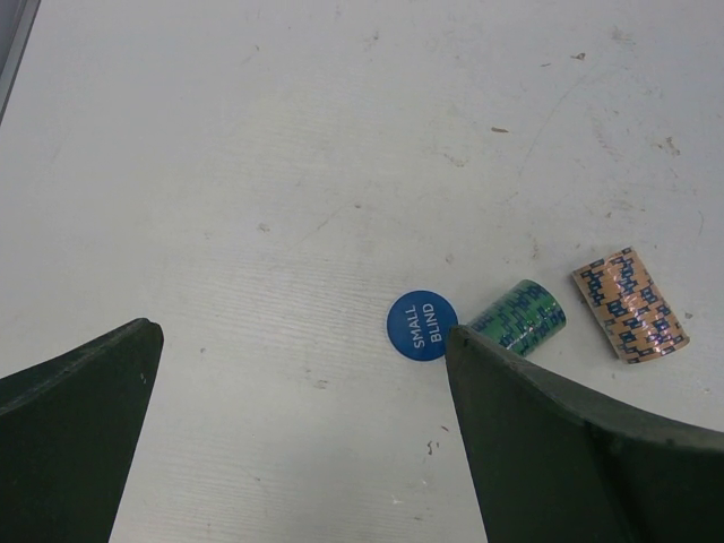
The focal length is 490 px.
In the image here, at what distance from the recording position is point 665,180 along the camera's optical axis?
1.245 ft

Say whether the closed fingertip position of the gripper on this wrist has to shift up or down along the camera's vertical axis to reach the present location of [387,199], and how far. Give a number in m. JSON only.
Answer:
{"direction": "up", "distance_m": 0.072}

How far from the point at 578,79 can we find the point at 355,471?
0.337 m

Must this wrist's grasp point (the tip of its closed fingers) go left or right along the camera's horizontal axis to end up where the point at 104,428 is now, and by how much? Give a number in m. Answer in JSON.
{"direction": "left", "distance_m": 0.040}

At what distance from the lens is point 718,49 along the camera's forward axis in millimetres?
407

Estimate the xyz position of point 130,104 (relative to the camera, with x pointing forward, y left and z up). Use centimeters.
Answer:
(37.6, 18.5, 13.4)

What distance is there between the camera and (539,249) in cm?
36.3

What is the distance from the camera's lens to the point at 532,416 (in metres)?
0.091

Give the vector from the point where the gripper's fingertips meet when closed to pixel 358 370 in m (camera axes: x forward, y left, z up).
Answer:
(0.188, -0.016, -0.049)

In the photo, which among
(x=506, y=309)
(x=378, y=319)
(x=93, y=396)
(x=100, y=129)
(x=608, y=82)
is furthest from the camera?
(x=608, y=82)

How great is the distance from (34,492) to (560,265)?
0.346 meters

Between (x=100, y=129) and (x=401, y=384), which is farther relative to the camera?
(x=100, y=129)

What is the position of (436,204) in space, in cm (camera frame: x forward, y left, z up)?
(36.7, -5.3, 4.9)

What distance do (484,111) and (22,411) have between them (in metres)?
0.375

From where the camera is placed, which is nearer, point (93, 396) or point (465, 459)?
point (93, 396)

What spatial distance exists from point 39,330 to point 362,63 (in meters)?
0.319

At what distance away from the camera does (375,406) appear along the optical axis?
1.087ft

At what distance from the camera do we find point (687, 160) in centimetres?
38.4

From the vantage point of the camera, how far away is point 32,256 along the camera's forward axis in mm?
344

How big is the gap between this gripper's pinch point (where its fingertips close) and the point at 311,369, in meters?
0.194

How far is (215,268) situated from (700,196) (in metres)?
0.357

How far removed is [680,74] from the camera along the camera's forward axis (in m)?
0.401

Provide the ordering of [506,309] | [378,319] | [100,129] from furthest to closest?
[100,129]
[378,319]
[506,309]

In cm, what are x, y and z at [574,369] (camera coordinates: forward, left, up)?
(34.4, -14.3, -6.6)

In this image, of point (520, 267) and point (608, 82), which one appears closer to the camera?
point (520, 267)

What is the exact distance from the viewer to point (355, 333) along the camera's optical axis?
342mm

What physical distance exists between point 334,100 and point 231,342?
202 mm
